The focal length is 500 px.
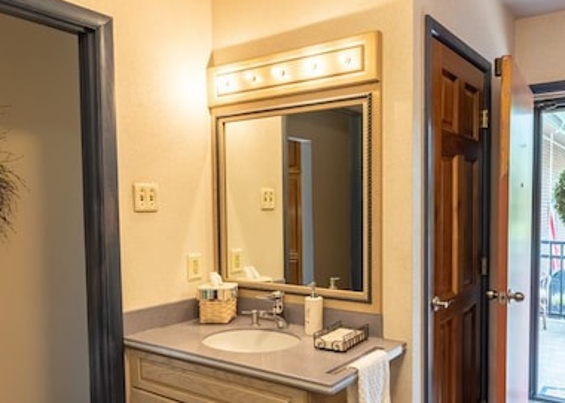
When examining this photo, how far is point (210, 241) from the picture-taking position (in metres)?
2.37

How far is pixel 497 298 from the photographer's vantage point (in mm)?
2082

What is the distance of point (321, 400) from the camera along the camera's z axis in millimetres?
1491

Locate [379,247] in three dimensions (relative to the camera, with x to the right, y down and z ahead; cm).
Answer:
(37, 18, 185)

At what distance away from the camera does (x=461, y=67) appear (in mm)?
2177

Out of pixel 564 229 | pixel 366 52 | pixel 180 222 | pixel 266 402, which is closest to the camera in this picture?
pixel 266 402

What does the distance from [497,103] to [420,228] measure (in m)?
1.19

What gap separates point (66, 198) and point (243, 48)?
1392 mm

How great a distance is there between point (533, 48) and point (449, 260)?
1548 millimetres

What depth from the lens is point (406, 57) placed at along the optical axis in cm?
178

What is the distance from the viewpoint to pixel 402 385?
1.79 meters

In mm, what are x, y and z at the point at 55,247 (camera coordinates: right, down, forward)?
(-1232, 263, 2929)

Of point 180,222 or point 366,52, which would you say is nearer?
point 366,52

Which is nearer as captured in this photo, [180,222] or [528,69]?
[180,222]

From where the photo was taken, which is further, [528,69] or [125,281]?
[528,69]

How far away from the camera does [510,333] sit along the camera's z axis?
2.24 metres

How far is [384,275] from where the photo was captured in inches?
72.4

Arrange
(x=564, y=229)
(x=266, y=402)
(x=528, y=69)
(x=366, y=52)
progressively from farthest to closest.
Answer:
(x=564, y=229), (x=528, y=69), (x=366, y=52), (x=266, y=402)

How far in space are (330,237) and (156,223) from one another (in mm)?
724

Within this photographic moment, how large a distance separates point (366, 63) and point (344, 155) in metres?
0.36

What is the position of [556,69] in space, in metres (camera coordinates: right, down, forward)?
(1.58, -0.76, 2.75)

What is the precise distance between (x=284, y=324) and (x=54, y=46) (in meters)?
2.06

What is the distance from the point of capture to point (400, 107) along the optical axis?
180 cm
